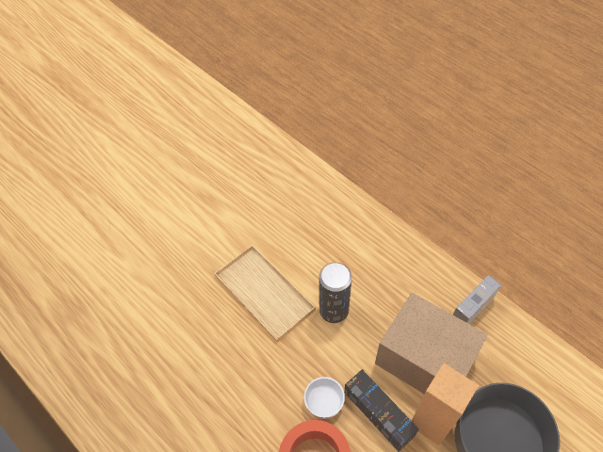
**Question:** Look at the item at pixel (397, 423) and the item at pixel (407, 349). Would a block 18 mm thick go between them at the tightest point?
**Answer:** yes

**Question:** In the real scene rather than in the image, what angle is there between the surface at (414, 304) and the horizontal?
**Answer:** 0 degrees

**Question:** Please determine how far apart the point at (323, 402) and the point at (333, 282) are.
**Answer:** 201 mm

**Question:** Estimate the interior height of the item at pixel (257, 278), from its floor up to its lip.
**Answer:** 12 mm

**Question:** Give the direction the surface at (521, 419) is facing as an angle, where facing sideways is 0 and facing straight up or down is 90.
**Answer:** 90 degrees

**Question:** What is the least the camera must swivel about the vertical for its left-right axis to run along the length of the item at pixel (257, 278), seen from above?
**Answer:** 48 degrees

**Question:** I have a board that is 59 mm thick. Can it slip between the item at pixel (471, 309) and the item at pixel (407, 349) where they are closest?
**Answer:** no

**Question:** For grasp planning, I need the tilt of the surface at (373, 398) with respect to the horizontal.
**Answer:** 0 degrees

